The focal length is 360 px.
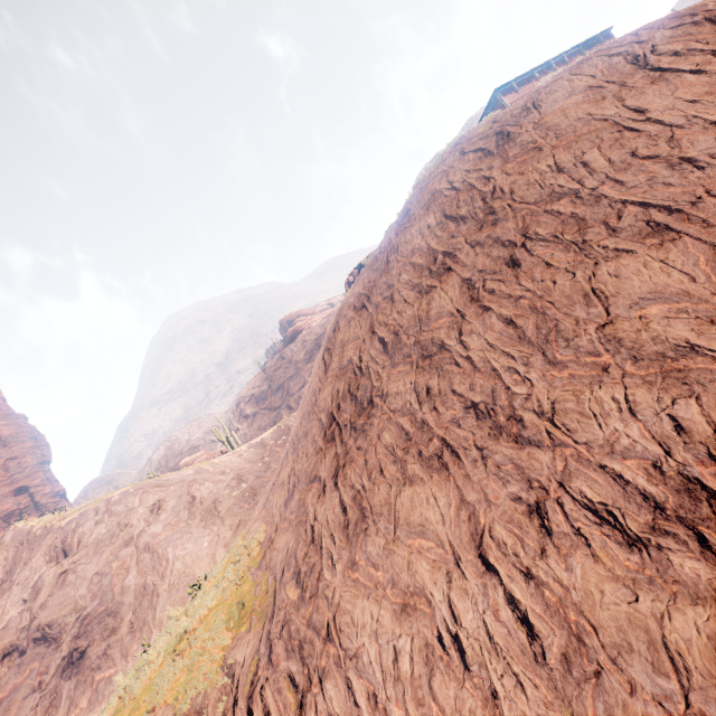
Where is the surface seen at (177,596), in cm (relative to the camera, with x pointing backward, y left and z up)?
(-1791, 904, -1195)

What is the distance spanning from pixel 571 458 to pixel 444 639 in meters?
2.64

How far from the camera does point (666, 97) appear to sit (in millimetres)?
5371

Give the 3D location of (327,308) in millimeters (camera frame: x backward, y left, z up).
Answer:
(-63406, 5449, 8817)

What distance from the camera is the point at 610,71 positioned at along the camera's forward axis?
613cm

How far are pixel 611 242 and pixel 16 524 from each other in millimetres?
41410

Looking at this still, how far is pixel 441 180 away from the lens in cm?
876

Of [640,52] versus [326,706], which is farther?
[640,52]

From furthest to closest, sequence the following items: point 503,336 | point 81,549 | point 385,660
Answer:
point 81,549
point 503,336
point 385,660

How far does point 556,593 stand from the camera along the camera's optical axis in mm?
3727

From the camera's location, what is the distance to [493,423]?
520 centimetres

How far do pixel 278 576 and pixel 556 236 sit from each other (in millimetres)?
7932

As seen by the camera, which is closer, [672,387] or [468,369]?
[672,387]

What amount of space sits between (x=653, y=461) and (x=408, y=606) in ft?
11.3

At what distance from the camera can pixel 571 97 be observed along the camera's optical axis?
645cm

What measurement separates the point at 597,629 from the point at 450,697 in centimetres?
180

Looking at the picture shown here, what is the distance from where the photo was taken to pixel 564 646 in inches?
136

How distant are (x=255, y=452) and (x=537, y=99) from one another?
101ft

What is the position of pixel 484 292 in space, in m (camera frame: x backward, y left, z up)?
(-6.42, -2.28, 1.17)

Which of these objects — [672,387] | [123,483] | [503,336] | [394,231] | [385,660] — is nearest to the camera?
[672,387]

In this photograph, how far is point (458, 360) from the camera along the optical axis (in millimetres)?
6273

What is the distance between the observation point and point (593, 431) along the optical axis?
13.9 ft

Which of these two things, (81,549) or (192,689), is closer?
(192,689)
